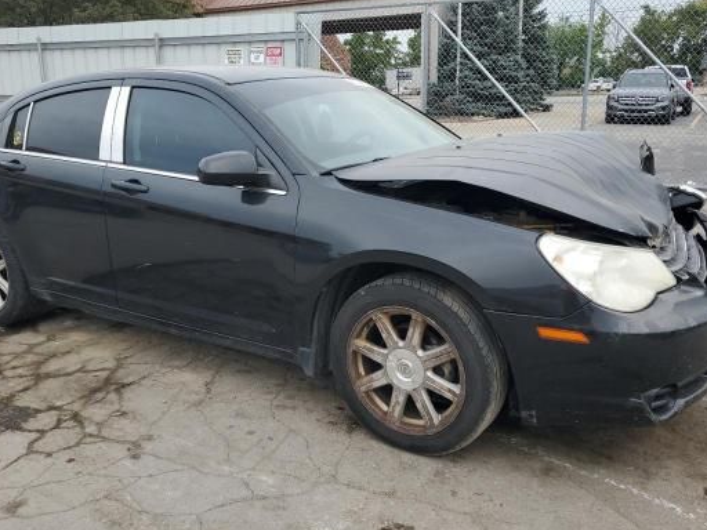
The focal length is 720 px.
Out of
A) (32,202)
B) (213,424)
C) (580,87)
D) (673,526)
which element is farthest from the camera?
(580,87)

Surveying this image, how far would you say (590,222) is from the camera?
2741 mm

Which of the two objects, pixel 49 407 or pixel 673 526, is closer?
pixel 673 526

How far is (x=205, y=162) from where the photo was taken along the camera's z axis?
3.15 metres

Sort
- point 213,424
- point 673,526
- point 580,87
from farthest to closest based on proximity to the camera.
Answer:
point 580,87 → point 213,424 → point 673,526

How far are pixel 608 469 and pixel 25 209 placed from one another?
135 inches

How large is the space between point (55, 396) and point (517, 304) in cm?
243

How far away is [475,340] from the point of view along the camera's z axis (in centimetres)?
281

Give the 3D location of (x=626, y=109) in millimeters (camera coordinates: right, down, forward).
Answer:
(4474, -2551, 11888)

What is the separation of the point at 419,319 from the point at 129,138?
1932mm

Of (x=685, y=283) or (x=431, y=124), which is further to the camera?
(x=431, y=124)

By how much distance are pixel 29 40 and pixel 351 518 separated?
42.4 feet

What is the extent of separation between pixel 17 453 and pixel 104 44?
10574 mm

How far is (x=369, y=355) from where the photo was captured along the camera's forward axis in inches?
122

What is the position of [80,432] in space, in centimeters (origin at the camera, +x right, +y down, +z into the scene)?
(-127, 78, 333)

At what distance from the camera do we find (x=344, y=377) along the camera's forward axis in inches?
126

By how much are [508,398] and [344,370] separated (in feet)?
2.33

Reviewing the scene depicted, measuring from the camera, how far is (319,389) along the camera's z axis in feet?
12.4

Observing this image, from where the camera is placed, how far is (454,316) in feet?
9.27

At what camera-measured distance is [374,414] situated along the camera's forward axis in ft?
10.3

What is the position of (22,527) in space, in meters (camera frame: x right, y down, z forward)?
(-1.21, 0.96, 2.63)

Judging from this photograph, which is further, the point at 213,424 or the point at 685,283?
the point at 213,424

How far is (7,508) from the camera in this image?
2.75m
